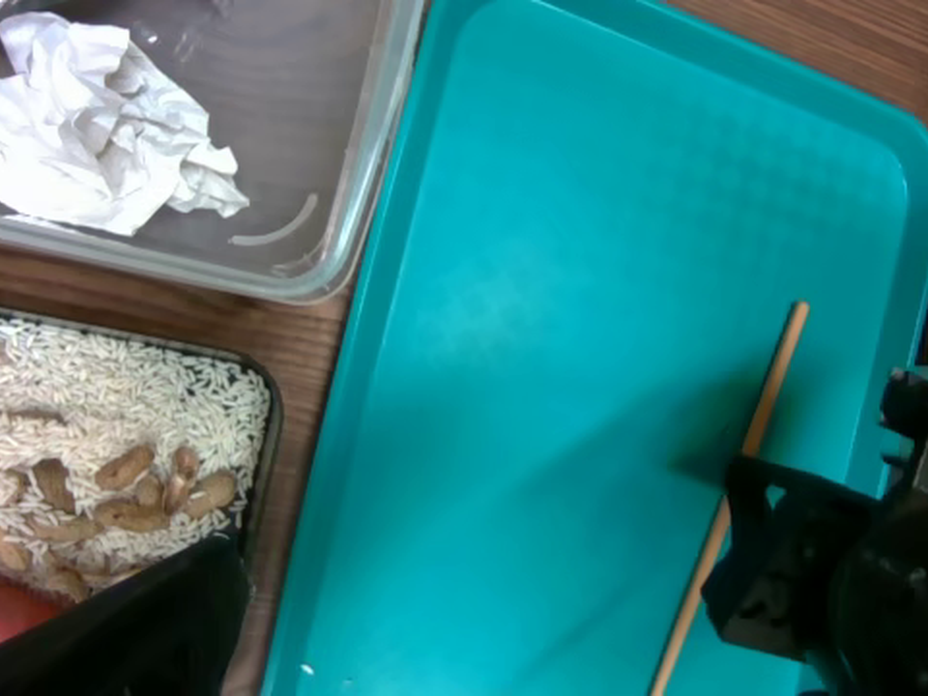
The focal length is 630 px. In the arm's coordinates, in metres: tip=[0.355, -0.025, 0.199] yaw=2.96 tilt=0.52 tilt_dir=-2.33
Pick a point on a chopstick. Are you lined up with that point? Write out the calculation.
Chopstick: pixel (785, 347)
Where the gripper would land: (411, 409)
Offset right in the picture ≈ 0.201 m
Offset up in the picture ≈ 0.030 m
Picture right, in the arm's axes = (cos(yaw), sin(yaw)) = (cos(2.96), sin(2.96)) = (-0.984, 0.181)
Picture up, in the arm's axes = (-sin(yaw), cos(yaw)) = (-0.181, -0.984)
Move = offset right * picture right + offset up * picture up = 0.201 * (-0.984, 0.181) + 0.030 * (-0.181, -0.984) = (-0.203, 0.007) m
Target = tip + move = (0.355, -0.025) + (-0.203, 0.007) = (0.152, -0.018) m
Length of the move = sqrt((-0.203)^2 + 0.007^2) = 0.203 m
Lined up (within 0.02 m)? 0.203 >= 0.02, so no
